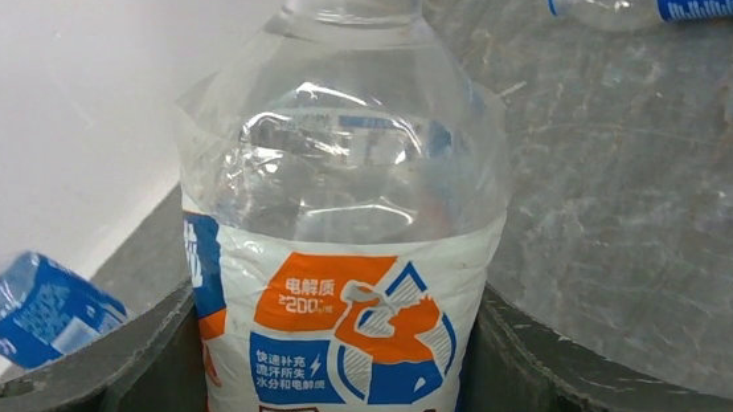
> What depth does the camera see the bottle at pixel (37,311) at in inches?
13.1
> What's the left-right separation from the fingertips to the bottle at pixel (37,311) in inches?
left: 7.0
